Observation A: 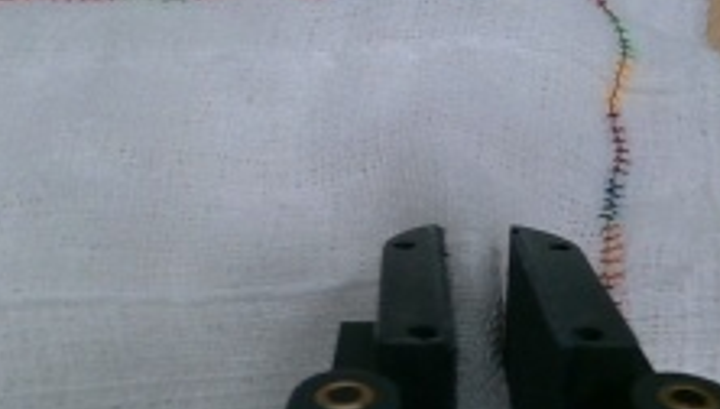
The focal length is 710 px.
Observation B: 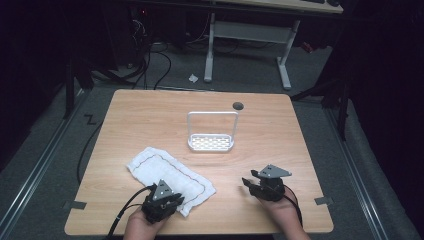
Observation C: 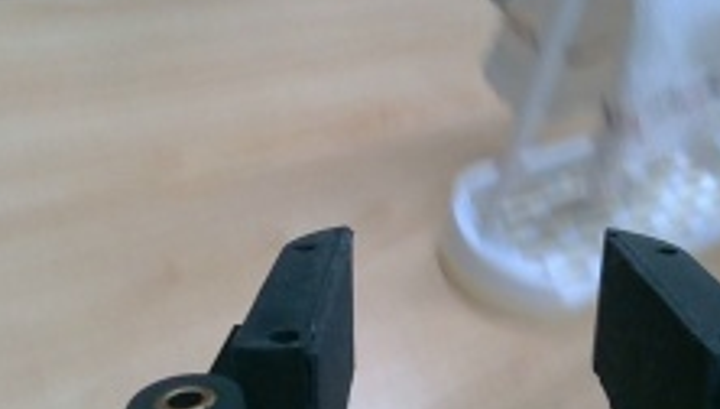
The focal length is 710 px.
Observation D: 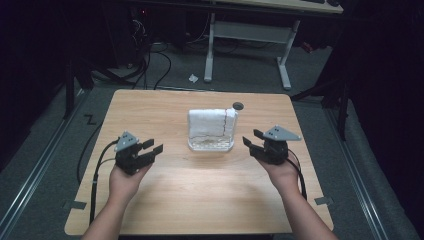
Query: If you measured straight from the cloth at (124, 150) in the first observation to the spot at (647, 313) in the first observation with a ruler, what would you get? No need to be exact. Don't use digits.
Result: nine centimetres
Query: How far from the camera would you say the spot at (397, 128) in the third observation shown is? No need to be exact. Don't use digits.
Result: thirty-five centimetres
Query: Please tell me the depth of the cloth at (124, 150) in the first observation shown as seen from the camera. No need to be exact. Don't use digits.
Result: twelve centimetres
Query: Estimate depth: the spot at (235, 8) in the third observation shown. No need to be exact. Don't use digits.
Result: forty-three centimetres
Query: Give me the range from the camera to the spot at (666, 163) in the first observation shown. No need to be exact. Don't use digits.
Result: twelve centimetres
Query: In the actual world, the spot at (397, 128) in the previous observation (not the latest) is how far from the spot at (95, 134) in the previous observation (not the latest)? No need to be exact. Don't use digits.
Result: fourteen centimetres
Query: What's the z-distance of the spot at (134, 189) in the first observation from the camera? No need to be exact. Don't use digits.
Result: eleven centimetres
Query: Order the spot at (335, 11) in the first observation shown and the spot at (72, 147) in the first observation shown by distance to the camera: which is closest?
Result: the spot at (72, 147) in the first observation shown
